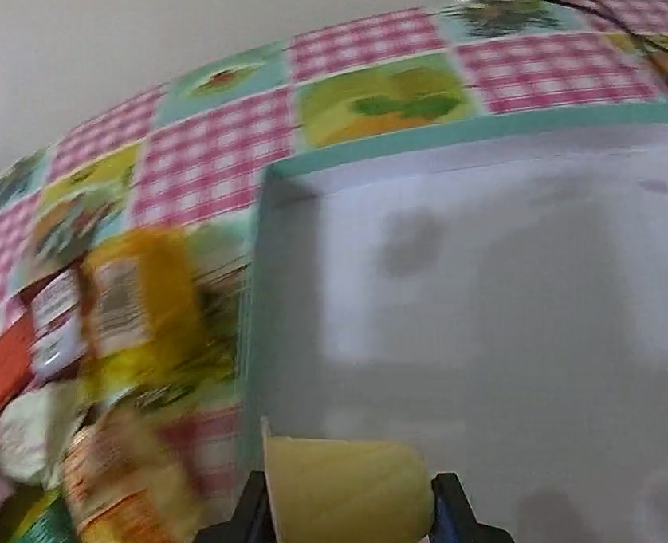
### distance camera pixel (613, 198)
0.222 m.

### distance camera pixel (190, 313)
0.221 m.

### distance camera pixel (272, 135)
0.319 m.

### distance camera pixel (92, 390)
0.236 m.

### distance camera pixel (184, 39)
0.410 m.

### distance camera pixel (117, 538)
0.151 m.

